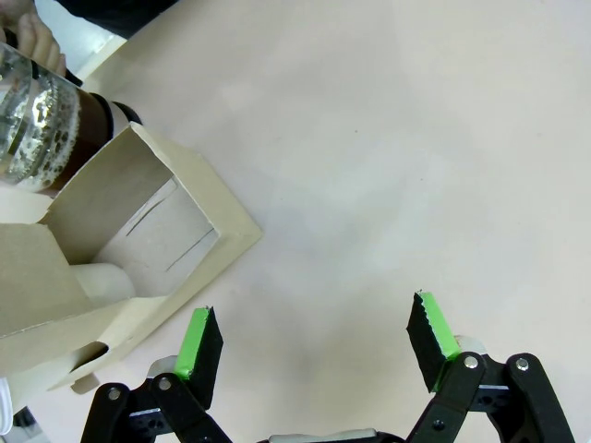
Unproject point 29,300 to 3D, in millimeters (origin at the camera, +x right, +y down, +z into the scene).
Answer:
(-121, 34, 115)

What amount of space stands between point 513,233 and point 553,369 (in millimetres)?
127

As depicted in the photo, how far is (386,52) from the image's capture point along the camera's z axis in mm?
237

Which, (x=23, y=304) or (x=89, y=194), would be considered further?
(x=89, y=194)

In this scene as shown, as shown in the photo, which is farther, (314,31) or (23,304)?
(314,31)

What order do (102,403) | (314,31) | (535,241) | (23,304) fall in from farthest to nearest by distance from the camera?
(314,31), (535,241), (23,304), (102,403)

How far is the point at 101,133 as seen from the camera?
0.217 m

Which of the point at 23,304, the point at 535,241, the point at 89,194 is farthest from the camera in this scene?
the point at 535,241

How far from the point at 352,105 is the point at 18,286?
24.2 cm

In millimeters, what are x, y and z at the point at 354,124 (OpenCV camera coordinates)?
(44, -76, 239)

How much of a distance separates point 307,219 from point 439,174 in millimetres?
103

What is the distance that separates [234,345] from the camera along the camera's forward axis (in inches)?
9.58

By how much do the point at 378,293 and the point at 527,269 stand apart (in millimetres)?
122

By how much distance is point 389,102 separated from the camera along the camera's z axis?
0.773 ft

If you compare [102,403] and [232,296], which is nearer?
[102,403]

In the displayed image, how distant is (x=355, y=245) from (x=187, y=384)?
163mm

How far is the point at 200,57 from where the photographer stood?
26.1 centimetres

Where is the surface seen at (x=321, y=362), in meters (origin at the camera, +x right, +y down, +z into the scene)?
(0.020, 0.100, 0.233)

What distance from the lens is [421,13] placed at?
0.234 m

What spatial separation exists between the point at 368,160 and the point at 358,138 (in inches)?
0.70

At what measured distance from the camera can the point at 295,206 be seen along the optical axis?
0.242 metres

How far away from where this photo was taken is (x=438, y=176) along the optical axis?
0.228 m

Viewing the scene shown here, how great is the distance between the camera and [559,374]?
0.662ft
